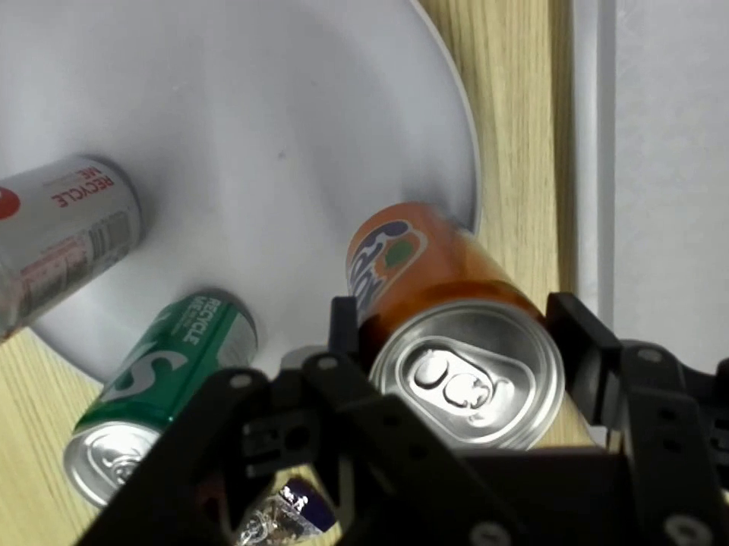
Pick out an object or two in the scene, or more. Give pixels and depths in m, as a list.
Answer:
- round gray plate [225, 114]: 0.260 m
- orange Fanta can [453, 327]: 0.145 m

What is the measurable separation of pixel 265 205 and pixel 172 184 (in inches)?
1.88

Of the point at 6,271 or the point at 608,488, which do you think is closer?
the point at 608,488

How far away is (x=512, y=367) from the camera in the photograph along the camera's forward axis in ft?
0.485

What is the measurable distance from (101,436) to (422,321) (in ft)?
0.470

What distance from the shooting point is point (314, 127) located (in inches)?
10.18

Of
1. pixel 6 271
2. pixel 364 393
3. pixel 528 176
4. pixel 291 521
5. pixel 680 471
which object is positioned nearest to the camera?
pixel 680 471

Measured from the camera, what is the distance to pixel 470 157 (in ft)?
0.820

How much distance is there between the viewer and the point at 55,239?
0.714 ft

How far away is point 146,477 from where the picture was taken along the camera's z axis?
87 millimetres

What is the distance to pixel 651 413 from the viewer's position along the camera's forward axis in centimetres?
9.4

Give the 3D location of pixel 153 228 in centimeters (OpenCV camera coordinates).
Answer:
(-11.0, -2.3, 28.6)

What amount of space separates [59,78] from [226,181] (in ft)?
0.297

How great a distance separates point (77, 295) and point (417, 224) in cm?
21.0

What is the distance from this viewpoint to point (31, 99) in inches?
10.36

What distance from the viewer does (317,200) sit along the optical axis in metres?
0.273

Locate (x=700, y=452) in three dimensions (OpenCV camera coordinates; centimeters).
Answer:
(5.0, 2.7, 8.4)

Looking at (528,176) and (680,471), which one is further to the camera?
(528,176)
